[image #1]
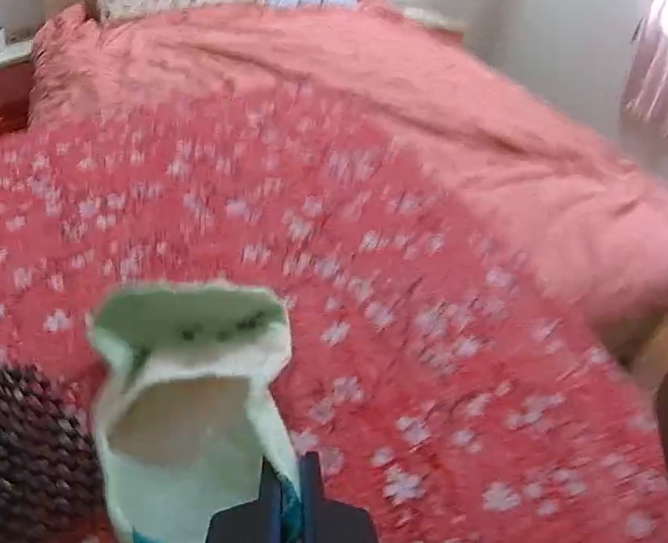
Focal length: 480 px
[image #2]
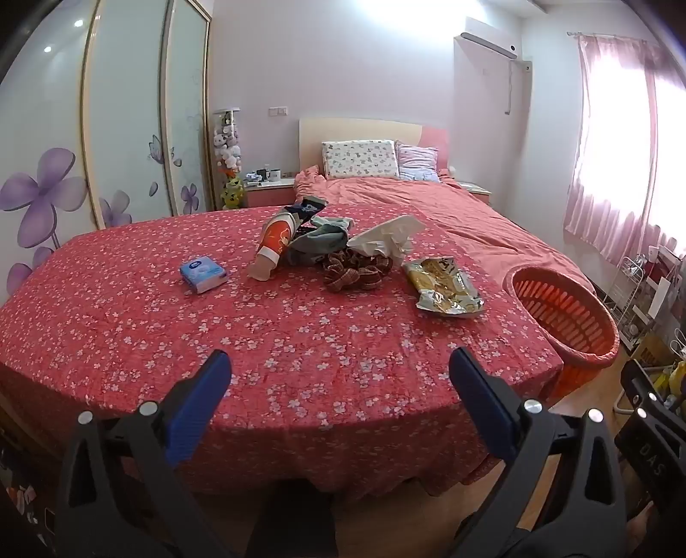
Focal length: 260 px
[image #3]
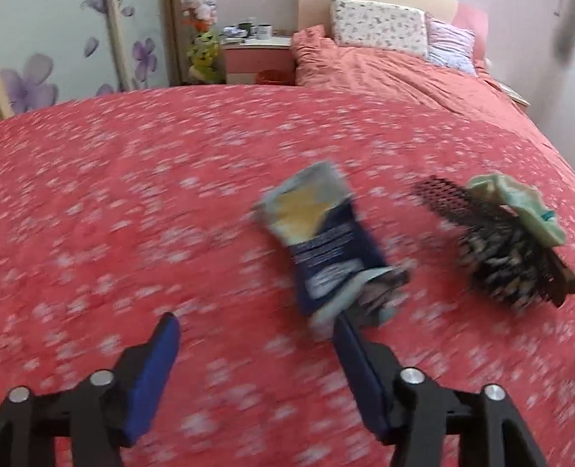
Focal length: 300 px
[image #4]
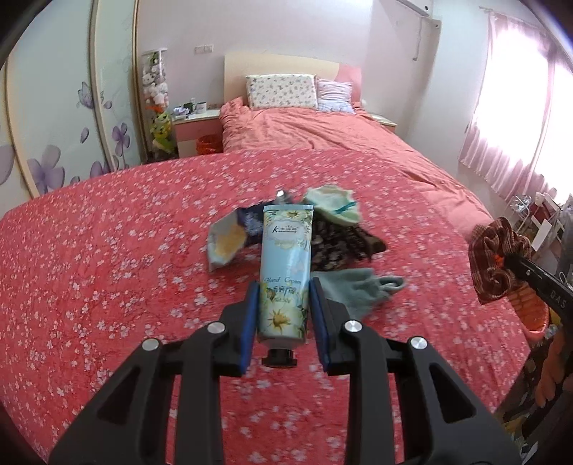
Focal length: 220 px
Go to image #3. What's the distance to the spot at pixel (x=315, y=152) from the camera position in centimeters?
26.2
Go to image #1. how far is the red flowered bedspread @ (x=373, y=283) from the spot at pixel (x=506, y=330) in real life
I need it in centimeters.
6.3
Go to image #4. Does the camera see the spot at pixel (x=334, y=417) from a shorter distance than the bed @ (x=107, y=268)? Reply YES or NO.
YES.
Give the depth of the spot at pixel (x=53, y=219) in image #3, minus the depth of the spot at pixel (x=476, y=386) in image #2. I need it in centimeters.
10.4
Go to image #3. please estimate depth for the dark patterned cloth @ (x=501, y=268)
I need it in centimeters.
15.5
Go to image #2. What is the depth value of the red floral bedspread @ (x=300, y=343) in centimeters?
26.5
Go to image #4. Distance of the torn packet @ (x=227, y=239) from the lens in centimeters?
22.0
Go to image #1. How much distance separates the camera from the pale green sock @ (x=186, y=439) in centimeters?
12.7
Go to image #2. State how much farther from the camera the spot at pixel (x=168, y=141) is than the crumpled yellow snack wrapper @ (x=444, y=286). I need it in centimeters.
90.3
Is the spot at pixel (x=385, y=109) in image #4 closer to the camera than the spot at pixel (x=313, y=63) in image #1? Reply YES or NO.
NO.
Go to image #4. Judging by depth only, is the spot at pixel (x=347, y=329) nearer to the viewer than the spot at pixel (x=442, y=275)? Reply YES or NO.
YES.
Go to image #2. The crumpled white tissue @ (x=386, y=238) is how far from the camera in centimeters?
35.9
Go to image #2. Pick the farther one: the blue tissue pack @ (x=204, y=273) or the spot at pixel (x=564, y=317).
spot at pixel (x=564, y=317)
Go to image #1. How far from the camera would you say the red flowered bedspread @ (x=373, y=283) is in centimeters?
21.0
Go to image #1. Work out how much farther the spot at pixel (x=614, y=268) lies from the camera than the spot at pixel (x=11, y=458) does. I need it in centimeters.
59.9
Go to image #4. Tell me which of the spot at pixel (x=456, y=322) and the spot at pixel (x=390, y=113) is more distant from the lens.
spot at pixel (x=390, y=113)
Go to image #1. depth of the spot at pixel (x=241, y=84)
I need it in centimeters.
104.6
